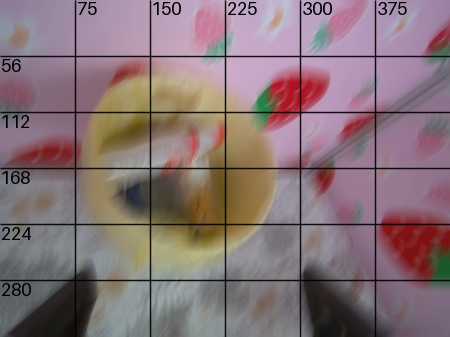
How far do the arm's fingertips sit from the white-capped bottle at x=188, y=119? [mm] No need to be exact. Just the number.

322

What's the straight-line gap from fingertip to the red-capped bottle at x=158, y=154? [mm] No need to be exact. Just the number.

221

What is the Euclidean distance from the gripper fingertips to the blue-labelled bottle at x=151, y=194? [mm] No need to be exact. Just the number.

279

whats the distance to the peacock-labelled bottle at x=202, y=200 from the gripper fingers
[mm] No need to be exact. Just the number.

277

